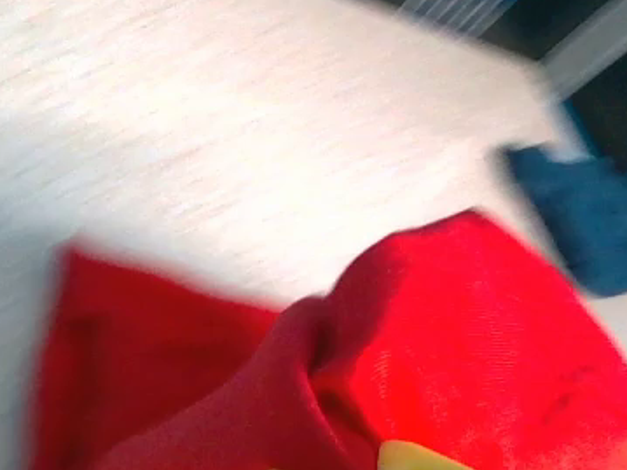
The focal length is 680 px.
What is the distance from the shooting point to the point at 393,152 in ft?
1.830

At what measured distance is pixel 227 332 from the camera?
1.149ft

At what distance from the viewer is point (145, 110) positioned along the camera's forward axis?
41.7cm

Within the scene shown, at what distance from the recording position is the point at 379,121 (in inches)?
22.49

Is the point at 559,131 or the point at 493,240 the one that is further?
the point at 559,131

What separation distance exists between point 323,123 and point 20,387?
30.3 cm

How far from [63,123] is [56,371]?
0.143 metres

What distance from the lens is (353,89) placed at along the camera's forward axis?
572 millimetres

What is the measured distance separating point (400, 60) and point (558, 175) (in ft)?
0.618

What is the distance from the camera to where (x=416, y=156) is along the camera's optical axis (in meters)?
0.577

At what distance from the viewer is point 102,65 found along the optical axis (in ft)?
1.363

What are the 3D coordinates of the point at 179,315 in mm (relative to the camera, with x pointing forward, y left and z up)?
(344, 66, -40)

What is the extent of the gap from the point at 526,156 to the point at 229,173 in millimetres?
347

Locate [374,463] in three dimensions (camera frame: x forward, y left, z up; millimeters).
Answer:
(82, -7, -28)

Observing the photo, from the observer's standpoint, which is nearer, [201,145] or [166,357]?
[166,357]

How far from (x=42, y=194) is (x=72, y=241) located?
0.094ft

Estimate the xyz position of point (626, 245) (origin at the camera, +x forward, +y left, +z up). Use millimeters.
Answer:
(656, -312, -10)

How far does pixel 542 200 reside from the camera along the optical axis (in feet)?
2.054

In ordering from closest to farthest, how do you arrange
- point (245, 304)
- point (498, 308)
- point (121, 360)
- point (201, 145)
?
point (498, 308) → point (121, 360) → point (245, 304) → point (201, 145)

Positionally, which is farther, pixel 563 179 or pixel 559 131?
pixel 559 131

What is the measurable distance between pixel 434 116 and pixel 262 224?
275mm

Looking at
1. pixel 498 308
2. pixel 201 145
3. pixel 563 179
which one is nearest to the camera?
pixel 498 308

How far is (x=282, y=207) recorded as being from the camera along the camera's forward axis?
0.443m
